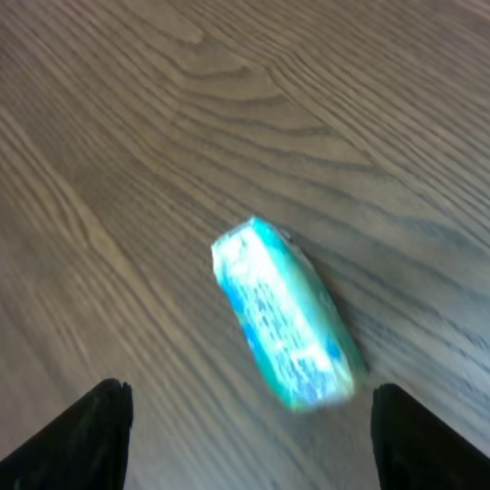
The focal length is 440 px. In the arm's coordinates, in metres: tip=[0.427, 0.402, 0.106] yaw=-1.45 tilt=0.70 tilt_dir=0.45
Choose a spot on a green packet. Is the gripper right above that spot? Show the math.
Green packet: at (305, 351)
Spot straight below the gripper: (305, 384)
Offset right in the image ≈ 0.000 m
Offset up in the image ≈ 0.011 m
Image right, in the arm's axes = (cos(yaw), sin(yaw)) = (cos(-1.45), sin(-1.45)) = (0.121, -0.993)
Image up, in the arm's axes = (-sin(yaw), cos(yaw)) = (0.993, 0.121)
Move = offset right × image right + offset up × image up = 0.000 × (0.121, -0.993) + 0.011 × (0.993, 0.121) = (0.011, 0.001) m
Goal = tip + move = (0.427, 0.402) + (0.011, 0.001) = (0.438, 0.403) m
Length of the move = √(0.011² + 0.001²) = 0.011 m
Lined up (within 0.02 m)? 0.011 < 0.02, so yes
